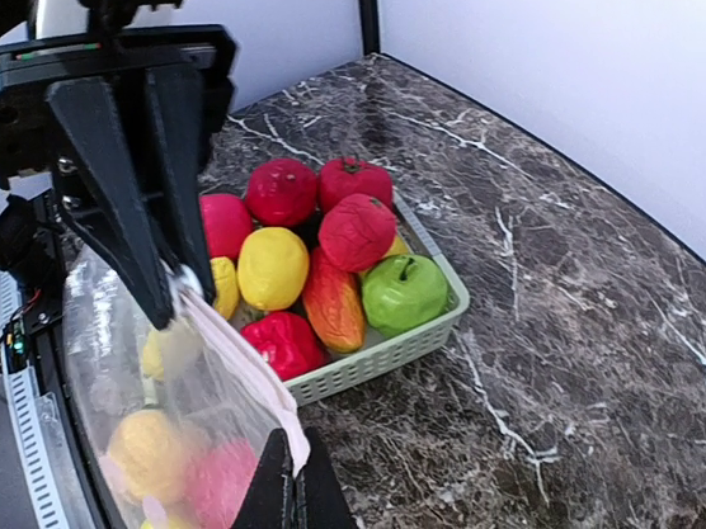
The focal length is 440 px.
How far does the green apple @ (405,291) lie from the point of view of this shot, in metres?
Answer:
0.354 metres
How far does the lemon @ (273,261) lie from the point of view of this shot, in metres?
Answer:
0.367 metres
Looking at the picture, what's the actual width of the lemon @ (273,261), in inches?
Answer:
2.4 inches
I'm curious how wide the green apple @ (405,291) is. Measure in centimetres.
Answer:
7.4 centimetres
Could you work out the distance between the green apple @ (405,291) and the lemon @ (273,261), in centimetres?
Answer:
11.4 centimetres
